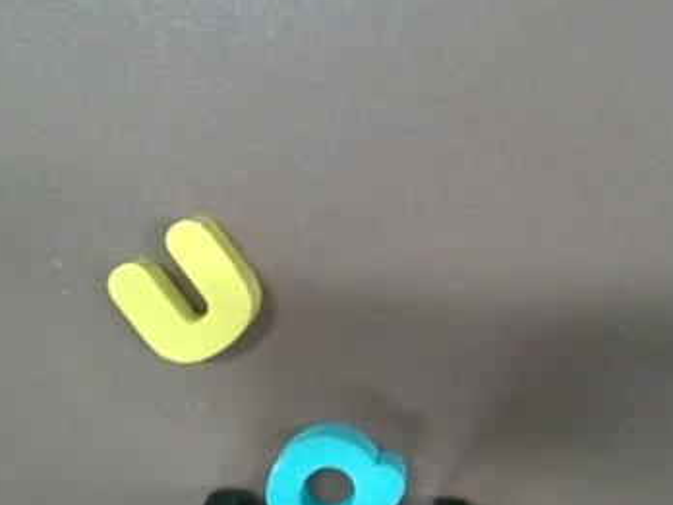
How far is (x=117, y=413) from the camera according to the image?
159 mm

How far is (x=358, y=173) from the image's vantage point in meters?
0.14

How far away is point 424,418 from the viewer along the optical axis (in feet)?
0.49

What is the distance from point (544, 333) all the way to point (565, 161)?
3.4 cm

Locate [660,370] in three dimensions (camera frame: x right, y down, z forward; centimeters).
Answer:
(6.4, 2.3, 14.3)

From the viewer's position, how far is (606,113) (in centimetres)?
13.8

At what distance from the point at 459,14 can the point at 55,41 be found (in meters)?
0.08

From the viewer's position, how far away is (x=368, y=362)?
15.1cm

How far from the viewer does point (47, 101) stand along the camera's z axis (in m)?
0.15

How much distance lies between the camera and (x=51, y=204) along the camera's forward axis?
154 millimetres

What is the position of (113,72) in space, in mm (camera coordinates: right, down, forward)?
(-43, -35, 148)

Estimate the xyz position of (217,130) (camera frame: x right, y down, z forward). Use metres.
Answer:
(-0.023, -0.024, 0.147)

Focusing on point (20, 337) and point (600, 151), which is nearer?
point (600, 151)

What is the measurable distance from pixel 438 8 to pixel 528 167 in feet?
0.11

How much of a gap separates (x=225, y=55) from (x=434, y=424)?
8.4 cm

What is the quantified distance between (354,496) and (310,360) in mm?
28

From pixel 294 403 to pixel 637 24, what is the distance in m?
0.10

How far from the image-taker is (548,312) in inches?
5.69

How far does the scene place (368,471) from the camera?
5.72 inches
